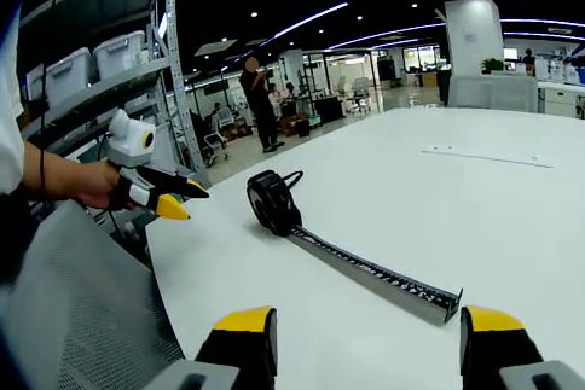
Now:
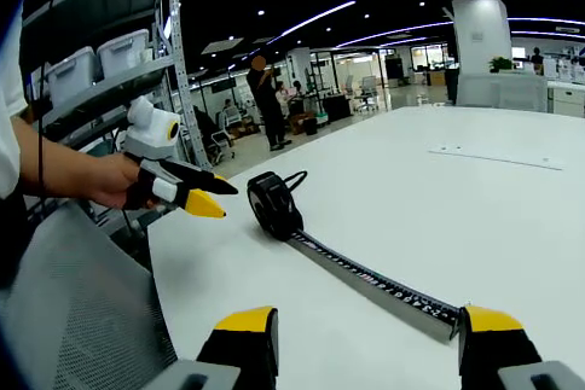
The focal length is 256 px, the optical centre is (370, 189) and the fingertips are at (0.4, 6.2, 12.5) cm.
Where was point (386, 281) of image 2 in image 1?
[383, 271]
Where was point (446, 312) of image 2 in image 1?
[441, 297]
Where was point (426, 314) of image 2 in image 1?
[421, 299]
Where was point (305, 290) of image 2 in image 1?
[304, 285]
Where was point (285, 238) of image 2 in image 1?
[285, 234]
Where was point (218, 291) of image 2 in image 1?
[219, 288]
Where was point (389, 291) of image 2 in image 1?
[386, 280]
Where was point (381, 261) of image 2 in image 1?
[380, 253]
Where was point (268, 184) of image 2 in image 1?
[268, 182]
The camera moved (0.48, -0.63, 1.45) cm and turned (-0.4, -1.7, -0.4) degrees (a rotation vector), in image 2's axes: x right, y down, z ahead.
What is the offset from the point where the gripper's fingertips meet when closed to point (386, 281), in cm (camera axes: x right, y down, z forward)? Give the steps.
Match in image 1: (383, 271)
Lens distortion: too large to triangulate
Estimated depth ≈ 22.7 cm
Right of the camera ≈ 1.5 cm
Down from the camera ≈ 8.6 cm
Offset = (right, down, depth) - fingertips = (1.5, 8.6, 22.7) - (0.4, 6.2, 12.5) = (1.1, 2.4, 10.2) cm
Between the fingers? no
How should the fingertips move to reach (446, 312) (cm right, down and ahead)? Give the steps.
Match in image 1: (441, 297)
Lens distortion: too large to triangulate
Estimated depth ≈ 17.9 cm
Right of the camera ≈ 6.0 cm
Down from the camera ≈ 9.7 cm
Offset = (right, down, depth) - fingertips = (6.0, 9.7, 17.9) - (0.4, 6.2, 12.5) = (5.6, 3.5, 5.4) cm
Between the fingers? no
